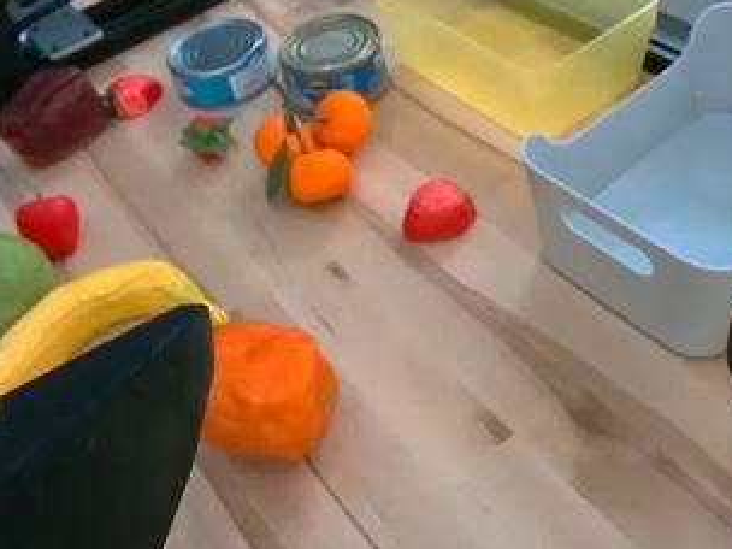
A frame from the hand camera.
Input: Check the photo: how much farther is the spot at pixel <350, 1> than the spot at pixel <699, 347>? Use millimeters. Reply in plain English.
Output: By about 313 mm.
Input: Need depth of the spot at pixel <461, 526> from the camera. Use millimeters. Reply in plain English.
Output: Its depth is about 369 mm.
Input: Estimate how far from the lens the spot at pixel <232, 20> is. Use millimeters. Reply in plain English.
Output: The camera is 643 mm from the spot at pixel <232, 20>.
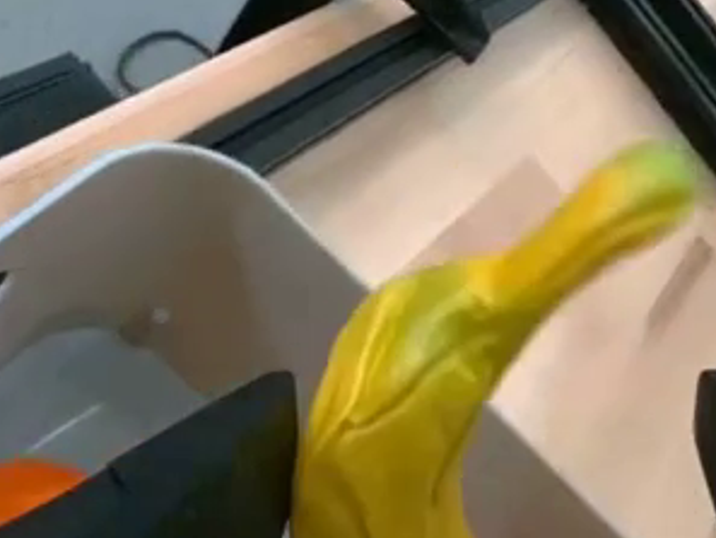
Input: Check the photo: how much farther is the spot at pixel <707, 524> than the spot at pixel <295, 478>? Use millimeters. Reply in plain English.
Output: By about 204 mm.
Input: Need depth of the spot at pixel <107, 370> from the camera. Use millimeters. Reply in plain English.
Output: Its depth is about 209 mm.
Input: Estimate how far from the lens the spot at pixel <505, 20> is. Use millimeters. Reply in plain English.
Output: The camera is 341 mm from the spot at pixel <505, 20>.
